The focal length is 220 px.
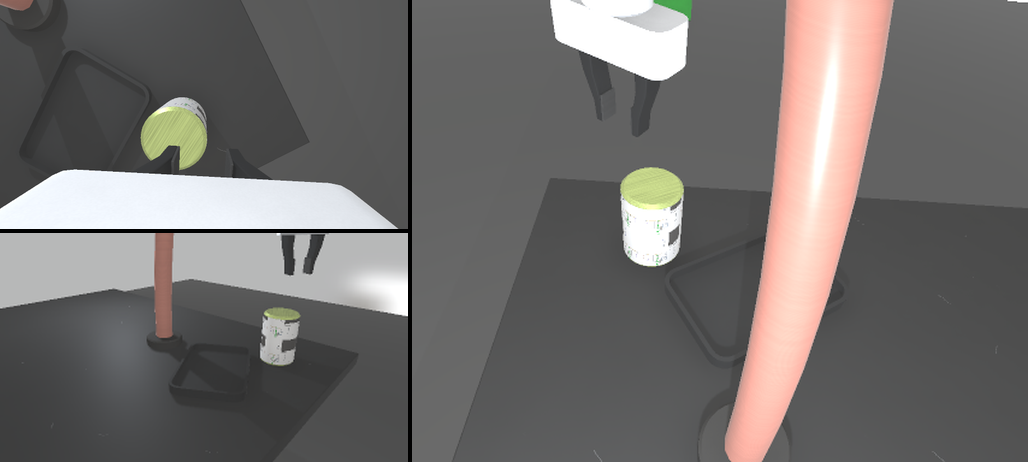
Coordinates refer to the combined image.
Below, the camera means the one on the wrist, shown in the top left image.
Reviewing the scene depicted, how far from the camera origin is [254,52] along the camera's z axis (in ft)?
1.098

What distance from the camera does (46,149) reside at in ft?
1.178

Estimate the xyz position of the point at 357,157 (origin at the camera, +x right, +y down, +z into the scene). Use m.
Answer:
(0.924, 0.259, 1.345)

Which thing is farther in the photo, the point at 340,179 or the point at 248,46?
the point at 340,179

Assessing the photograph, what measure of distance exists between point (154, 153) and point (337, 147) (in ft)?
4.552

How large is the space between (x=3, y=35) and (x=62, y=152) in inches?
7.69

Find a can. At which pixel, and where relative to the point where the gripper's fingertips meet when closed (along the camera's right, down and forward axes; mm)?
(176, 131), offset (-28, -17, 74)

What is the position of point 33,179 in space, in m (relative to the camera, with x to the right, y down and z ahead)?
(-0.284, 0.108, 0.371)

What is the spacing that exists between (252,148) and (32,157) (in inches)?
14.04

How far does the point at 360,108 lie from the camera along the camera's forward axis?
1293 mm

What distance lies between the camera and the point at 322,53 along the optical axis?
48.75 inches

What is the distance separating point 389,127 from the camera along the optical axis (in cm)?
131.2

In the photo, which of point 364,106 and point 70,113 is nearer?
point 70,113

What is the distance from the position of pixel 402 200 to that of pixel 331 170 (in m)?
0.500

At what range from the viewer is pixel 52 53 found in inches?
13.21

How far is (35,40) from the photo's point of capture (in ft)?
1.091

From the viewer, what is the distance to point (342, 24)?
1211 mm

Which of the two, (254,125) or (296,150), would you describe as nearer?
(254,125)
